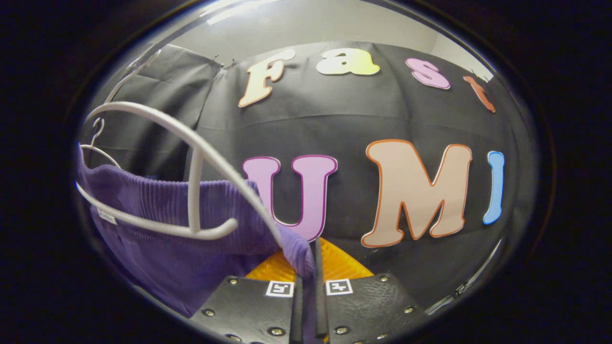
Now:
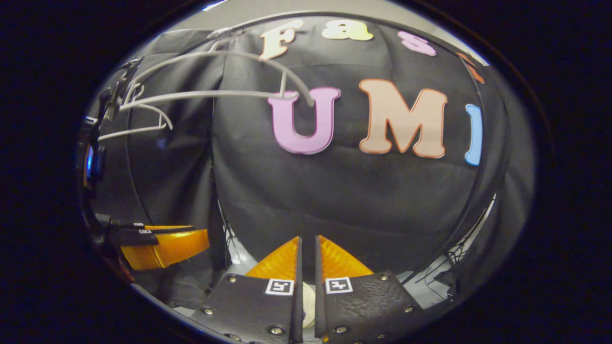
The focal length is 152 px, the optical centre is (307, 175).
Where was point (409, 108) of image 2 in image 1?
[431, 180]
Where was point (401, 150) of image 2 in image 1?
[415, 237]
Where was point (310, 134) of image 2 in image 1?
[293, 221]
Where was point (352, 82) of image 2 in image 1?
[355, 145]
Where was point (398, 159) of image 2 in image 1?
[407, 245]
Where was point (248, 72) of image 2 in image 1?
[226, 121]
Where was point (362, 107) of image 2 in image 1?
[368, 186]
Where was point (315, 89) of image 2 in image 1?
[303, 158]
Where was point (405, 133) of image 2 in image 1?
[422, 216]
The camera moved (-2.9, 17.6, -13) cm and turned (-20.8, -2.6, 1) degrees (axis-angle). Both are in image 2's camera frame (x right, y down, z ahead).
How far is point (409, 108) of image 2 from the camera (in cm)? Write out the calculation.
Match in image 1: (431, 180)
Lens distortion: too large to triangulate
Estimated depth ≈ 40.3 cm
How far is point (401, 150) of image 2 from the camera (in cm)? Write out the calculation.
Match in image 1: (415, 237)
Lens distortion: too large to triangulate
Estimated depth ≈ 46.8 cm
